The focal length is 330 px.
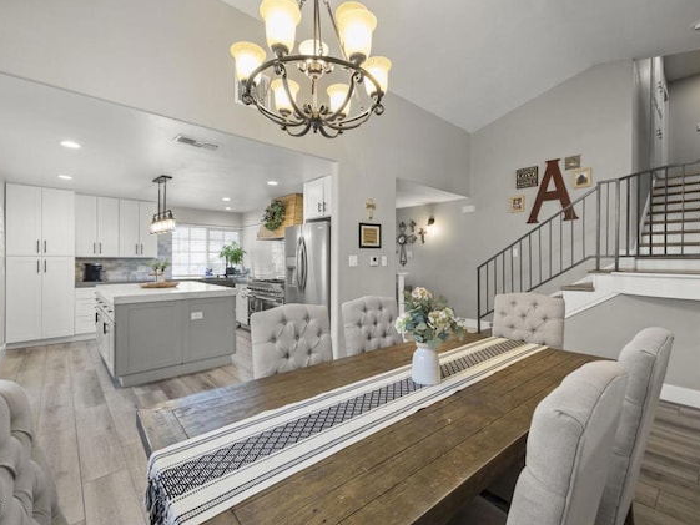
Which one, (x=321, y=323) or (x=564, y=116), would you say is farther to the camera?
(x=564, y=116)

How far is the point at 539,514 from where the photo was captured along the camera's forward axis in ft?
2.08

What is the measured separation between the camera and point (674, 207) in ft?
15.3

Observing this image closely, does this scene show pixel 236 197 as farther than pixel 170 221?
Yes

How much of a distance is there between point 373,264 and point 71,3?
326cm

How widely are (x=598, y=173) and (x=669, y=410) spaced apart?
9.63 ft

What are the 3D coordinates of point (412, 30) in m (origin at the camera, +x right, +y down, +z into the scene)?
(0.63, -2.34, 3.37)

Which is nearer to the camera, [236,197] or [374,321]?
[374,321]

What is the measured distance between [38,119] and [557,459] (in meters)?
3.60

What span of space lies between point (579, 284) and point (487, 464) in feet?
11.3

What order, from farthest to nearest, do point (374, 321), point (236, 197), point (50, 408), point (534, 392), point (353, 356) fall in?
point (236, 197) > point (50, 408) > point (374, 321) > point (353, 356) > point (534, 392)

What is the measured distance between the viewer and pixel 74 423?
8.40ft

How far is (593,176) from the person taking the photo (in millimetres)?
4471

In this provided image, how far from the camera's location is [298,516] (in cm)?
74

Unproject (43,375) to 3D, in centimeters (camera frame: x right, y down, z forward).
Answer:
(-333, 123, 356)

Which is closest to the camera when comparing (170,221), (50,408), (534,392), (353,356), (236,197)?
(534,392)

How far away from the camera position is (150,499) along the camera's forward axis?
874 millimetres

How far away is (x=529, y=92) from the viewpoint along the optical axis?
481 centimetres

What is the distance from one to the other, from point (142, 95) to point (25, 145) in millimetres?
1713

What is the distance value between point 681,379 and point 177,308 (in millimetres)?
4904

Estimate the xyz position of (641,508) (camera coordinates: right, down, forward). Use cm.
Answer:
(153, 129, 176)

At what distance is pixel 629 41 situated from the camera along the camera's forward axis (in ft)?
12.7

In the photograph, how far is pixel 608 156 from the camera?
4.35 meters
